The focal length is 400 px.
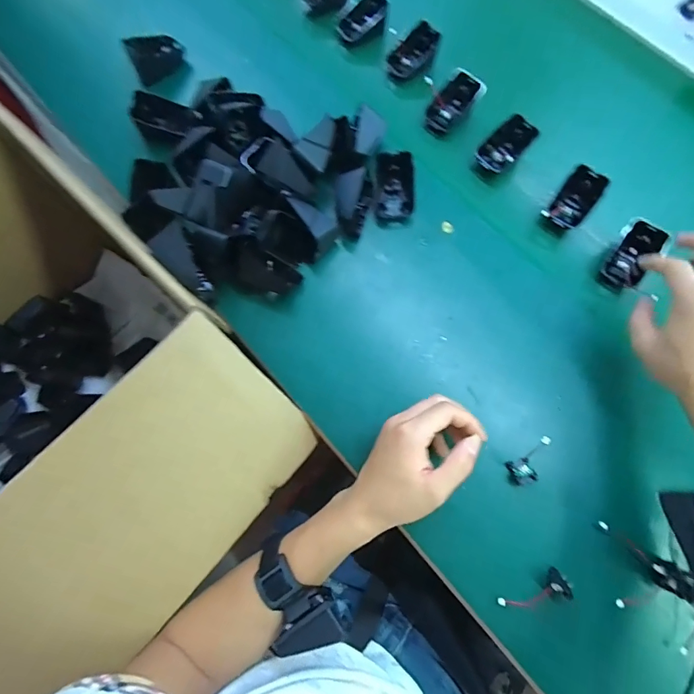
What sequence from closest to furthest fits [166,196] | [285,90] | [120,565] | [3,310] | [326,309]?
[120,565] < [166,196] < [326,309] < [285,90] < [3,310]

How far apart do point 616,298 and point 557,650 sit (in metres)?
0.35

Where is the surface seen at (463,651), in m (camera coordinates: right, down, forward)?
(0.133, 0.348, 0.460)

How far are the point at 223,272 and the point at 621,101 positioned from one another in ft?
2.55

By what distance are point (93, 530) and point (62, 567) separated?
32 mm

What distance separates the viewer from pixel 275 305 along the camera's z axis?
0.43 m

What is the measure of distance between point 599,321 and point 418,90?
38.5 centimetres

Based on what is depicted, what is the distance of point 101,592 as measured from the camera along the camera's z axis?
1.085ft

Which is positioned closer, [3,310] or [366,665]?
[366,665]

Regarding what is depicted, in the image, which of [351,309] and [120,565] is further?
[351,309]

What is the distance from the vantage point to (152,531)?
34.9cm

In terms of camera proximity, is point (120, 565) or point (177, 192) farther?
point (177, 192)

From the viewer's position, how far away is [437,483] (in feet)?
1.03

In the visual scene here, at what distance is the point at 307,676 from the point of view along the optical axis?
36.4cm

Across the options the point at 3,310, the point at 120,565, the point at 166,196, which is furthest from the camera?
the point at 3,310

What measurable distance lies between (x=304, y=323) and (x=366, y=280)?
0.281ft

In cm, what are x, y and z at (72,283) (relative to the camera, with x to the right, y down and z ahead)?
(-46.1, -10.7, 67.8)

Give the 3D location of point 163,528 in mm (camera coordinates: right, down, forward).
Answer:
(-161, 160, 354)

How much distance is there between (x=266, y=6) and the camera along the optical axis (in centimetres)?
59.1

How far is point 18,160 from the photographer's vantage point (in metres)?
0.50

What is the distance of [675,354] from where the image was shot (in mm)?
331

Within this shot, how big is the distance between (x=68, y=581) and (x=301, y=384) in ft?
0.81

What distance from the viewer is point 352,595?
1.489ft
